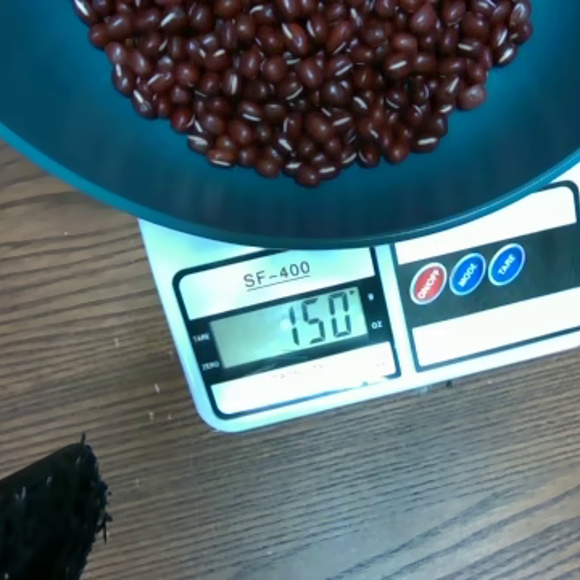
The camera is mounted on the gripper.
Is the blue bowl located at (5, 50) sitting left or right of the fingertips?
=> left
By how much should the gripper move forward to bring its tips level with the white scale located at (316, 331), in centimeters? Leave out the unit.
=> 8.8
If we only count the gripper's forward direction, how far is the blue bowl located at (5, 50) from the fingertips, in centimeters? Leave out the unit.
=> 4.8
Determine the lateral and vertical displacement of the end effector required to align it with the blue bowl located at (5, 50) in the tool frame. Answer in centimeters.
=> left: 7.3, then up: 7.0
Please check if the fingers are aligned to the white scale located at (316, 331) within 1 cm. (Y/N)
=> N
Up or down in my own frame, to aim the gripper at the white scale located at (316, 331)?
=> down
